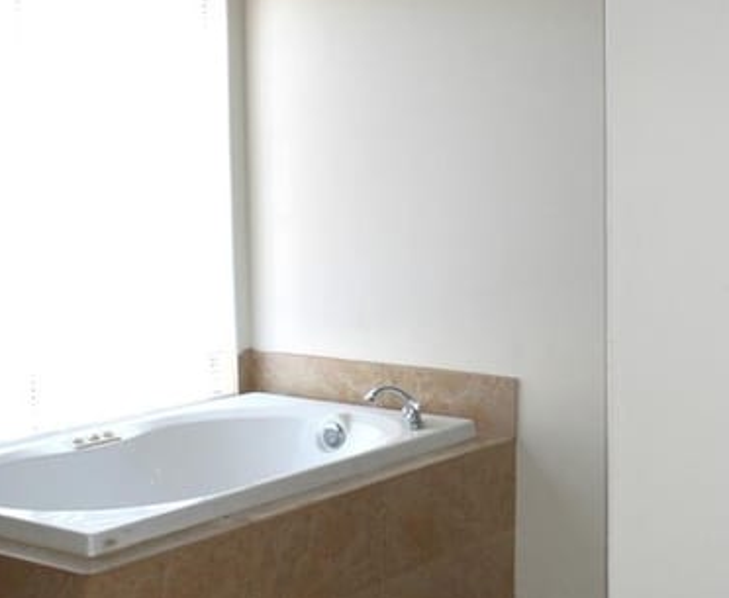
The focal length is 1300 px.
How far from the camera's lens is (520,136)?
3.83 m

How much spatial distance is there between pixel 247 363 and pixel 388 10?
4.29 feet

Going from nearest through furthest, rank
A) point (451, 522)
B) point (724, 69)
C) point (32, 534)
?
point (724, 69) → point (32, 534) → point (451, 522)

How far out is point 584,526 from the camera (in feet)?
12.5

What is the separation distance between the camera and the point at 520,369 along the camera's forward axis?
3899 mm

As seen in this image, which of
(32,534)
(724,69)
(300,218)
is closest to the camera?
(724,69)

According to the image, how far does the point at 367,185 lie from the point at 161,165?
0.68 m

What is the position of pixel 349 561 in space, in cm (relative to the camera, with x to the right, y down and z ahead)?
(-4, 67, 331)

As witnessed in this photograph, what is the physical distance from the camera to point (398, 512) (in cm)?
348

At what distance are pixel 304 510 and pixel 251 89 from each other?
1803 mm

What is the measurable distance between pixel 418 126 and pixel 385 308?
59 cm

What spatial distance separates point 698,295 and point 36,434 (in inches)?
104

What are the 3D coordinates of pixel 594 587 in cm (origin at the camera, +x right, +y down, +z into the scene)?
(67, 84, 381)

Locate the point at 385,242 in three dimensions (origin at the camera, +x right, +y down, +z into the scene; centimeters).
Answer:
(7, -18, 417)

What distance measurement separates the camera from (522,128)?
3.82m

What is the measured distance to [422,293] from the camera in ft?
13.4

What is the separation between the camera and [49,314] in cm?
390

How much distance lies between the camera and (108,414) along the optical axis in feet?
13.4

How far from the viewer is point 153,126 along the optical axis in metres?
4.23

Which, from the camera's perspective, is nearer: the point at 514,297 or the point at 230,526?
the point at 230,526

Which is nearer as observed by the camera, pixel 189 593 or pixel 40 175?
pixel 189 593

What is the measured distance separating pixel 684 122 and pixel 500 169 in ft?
7.52

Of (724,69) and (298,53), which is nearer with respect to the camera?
(724,69)
